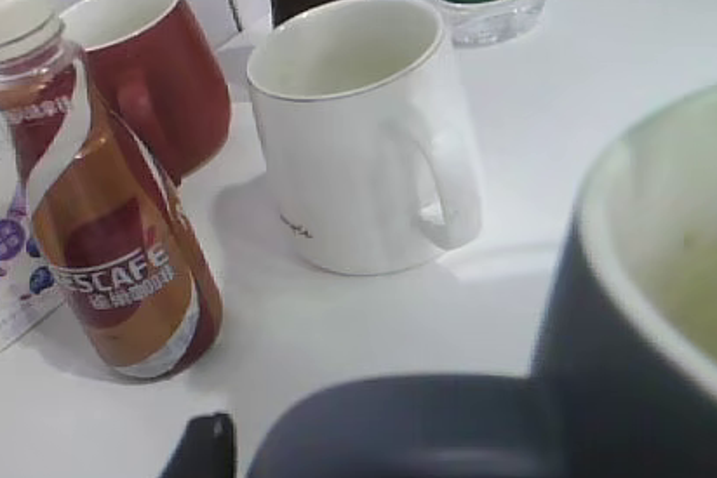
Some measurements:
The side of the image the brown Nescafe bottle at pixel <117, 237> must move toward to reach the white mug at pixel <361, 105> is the right.
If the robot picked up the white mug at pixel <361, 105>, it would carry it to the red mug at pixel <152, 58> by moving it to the left in the frame.
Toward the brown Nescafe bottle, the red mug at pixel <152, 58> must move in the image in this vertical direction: down.
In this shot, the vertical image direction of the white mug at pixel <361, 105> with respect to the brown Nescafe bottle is up.
